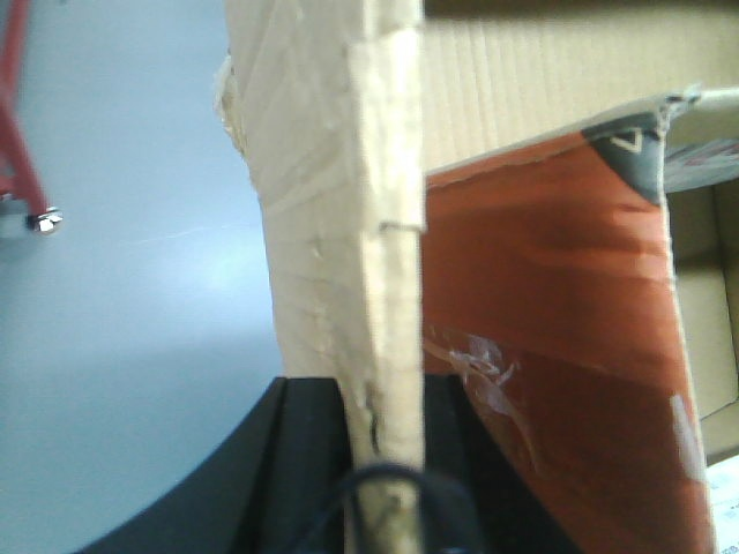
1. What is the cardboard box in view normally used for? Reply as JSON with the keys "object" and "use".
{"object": "cardboard box", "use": "storing, packing or shipping things"}
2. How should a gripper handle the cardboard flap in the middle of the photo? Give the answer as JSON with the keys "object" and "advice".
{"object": "cardboard flap", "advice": "Grip it gently but firmly and move it slowly along its fold, so that it doesn't crush or tear."}
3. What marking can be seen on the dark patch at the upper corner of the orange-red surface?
There is a pale, triangle-like outline on the dark patch.
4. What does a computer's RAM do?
RAM temporarily holds the data and programs a computer is using so that it can reach them quickly.
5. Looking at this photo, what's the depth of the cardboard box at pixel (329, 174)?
about 4.2 inches
